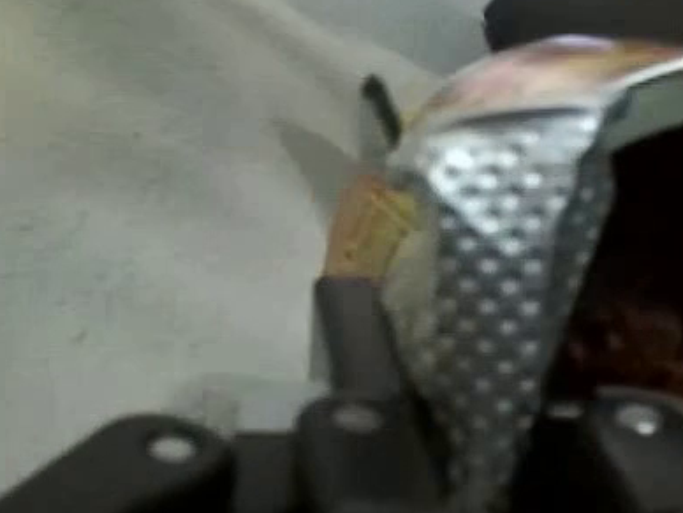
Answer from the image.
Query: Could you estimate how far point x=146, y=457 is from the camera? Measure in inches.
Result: 4.6 in
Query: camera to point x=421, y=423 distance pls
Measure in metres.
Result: 0.143 m
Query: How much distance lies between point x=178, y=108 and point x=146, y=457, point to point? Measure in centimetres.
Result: 29.1 cm
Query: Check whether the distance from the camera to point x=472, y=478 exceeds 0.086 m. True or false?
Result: true
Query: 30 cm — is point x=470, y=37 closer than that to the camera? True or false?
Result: false
